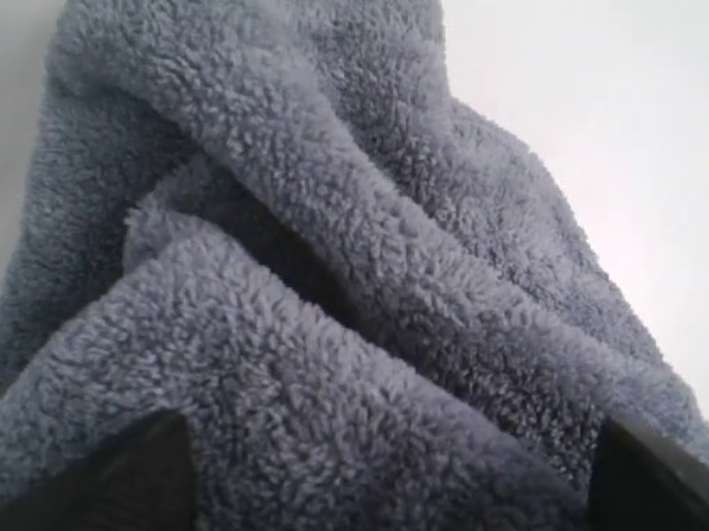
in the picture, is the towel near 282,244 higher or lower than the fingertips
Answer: In the picture, the towel near 282,244 appears higher than the fingertips.
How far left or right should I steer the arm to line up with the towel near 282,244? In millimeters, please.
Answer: 24 millimeters left, roughly.
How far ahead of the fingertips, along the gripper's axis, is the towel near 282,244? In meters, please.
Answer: About 0.045 meters along the axis.
